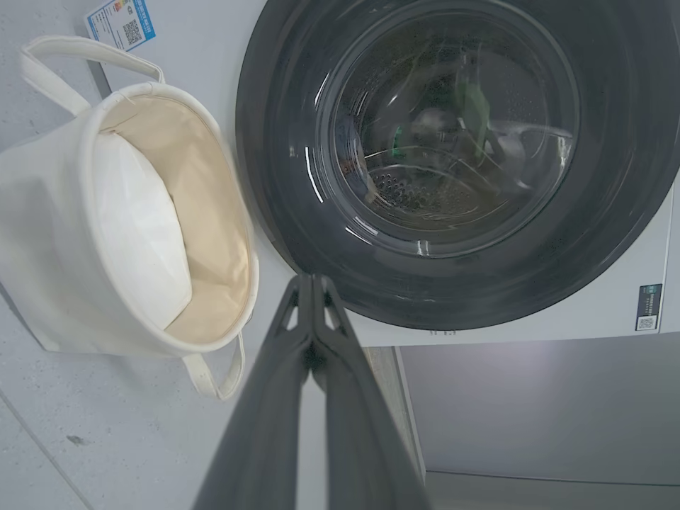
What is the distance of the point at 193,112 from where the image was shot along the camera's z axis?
1.027 feet

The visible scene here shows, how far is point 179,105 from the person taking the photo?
0.30 m

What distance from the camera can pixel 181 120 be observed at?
12.36 inches

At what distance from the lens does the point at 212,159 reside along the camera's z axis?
35.2 cm

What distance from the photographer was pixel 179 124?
0.32 meters

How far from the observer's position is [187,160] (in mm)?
353
